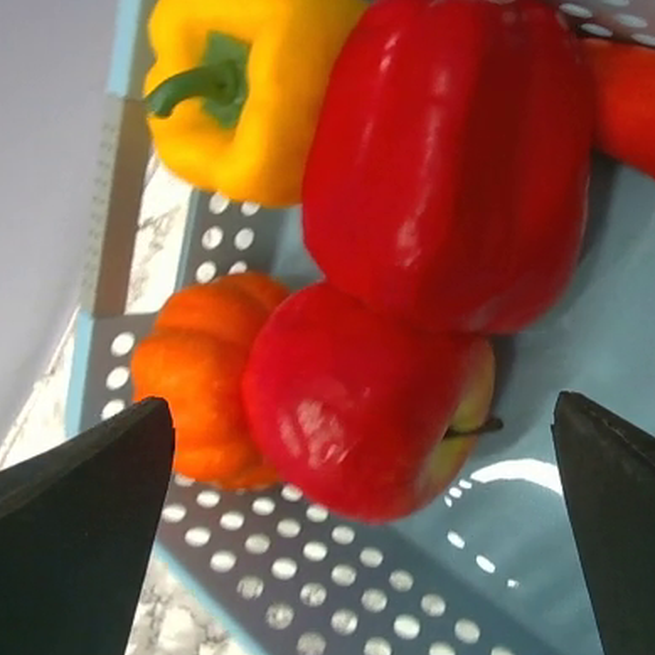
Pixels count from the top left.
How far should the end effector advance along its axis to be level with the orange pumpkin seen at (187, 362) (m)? The gripper's remaining advance to be level with the orange pumpkin seen at (187, 362) is 0.053 metres.
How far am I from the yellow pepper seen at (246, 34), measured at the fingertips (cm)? The Euclidean distance from the gripper fingertips to the yellow pepper seen at (246, 34) is 11.3 centimetres.
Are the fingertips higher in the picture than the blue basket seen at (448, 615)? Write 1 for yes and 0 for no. 1.
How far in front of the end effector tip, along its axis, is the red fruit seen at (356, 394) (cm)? Along the tool axis, the red fruit seen at (356, 394) sits beyond the tool tip by 2.1 centimetres.
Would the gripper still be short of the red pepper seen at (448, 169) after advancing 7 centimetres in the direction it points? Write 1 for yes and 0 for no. 0
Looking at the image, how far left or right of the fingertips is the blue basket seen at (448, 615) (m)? To line the gripper up with the blue basket seen at (448, 615), it needs to move 0.027 metres to the right.
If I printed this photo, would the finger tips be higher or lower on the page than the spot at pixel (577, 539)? The finger tips are higher in the photo.
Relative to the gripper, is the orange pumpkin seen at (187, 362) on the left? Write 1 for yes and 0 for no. 1
